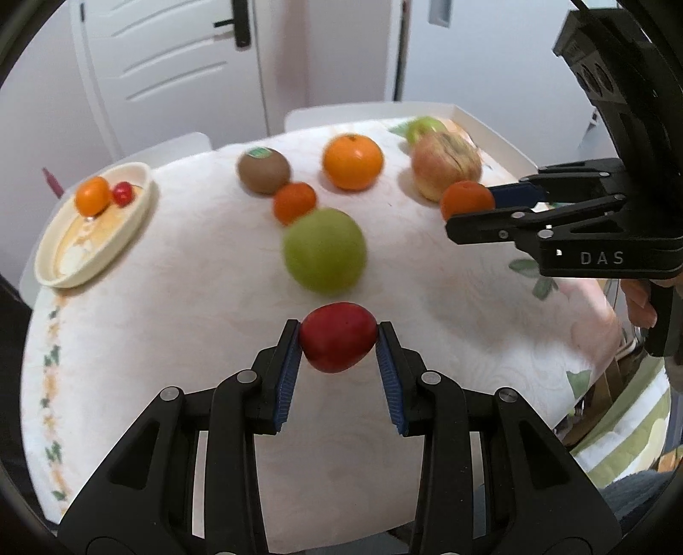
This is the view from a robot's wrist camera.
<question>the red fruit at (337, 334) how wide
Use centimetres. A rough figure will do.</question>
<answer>I'd put it at 3 centimeters.</answer>
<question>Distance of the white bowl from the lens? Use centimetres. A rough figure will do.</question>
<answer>Its depth is about 25 centimeters.</answer>
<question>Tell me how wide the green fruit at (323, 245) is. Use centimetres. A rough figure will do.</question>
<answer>About 5 centimeters.</answer>
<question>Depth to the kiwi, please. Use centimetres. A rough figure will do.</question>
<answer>22 centimeters.</answer>
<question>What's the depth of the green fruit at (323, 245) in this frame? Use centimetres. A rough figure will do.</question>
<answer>Close to 15 centimeters.</answer>
